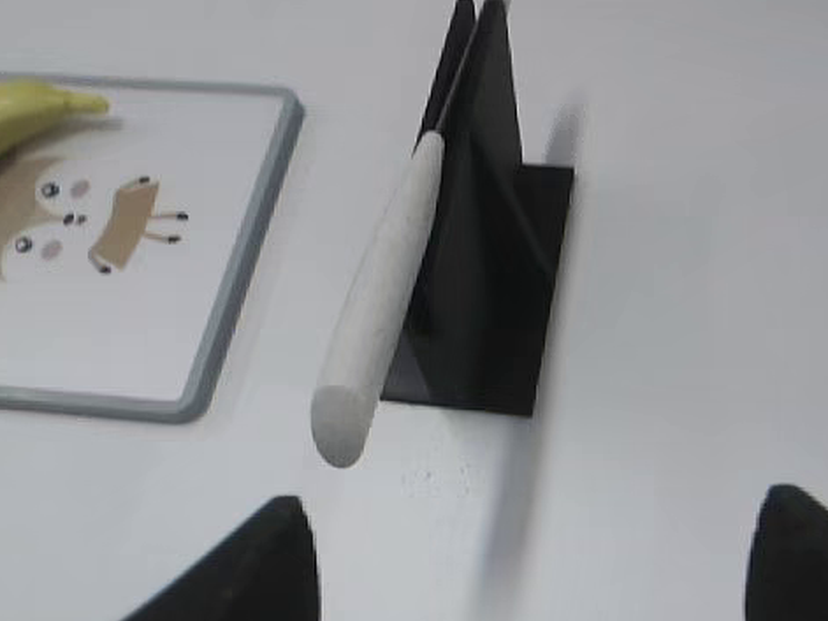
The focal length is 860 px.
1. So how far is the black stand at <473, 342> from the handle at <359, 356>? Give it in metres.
0.133 meters
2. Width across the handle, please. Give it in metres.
0.019 meters
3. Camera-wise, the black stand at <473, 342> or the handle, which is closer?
the handle
